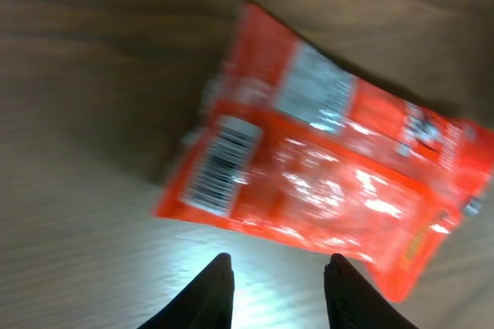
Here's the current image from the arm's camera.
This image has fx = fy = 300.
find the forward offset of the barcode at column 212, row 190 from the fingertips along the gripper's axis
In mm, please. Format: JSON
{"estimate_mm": 39}
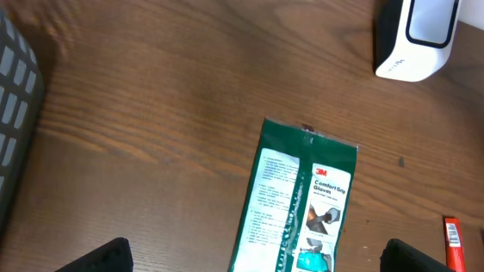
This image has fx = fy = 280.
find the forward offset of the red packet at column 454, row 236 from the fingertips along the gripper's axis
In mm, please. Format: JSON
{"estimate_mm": 244}
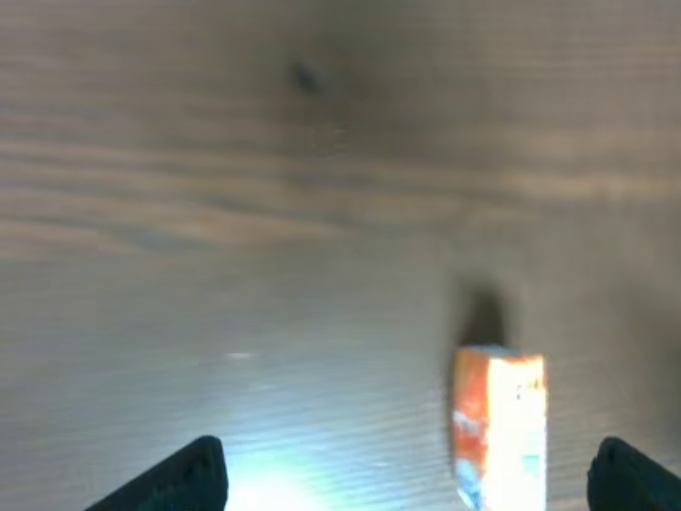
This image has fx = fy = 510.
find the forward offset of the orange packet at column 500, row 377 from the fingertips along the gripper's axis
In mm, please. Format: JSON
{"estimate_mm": 92}
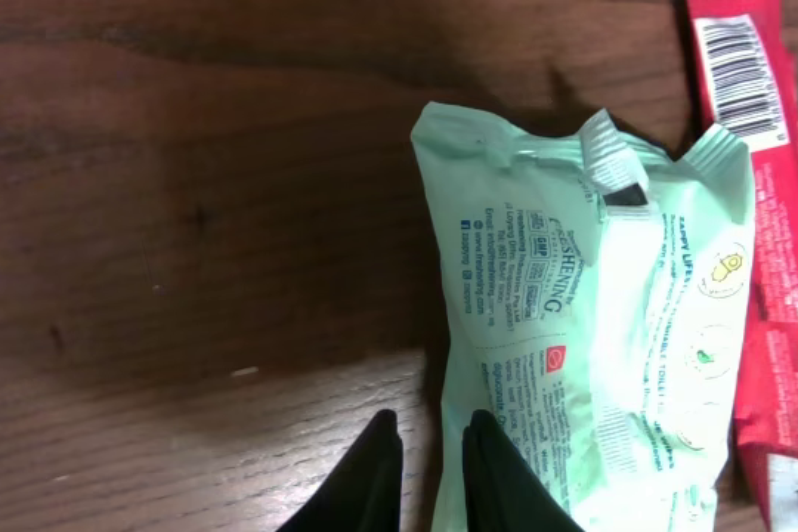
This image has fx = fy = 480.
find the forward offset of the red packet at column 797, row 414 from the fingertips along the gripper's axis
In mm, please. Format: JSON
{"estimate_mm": 24}
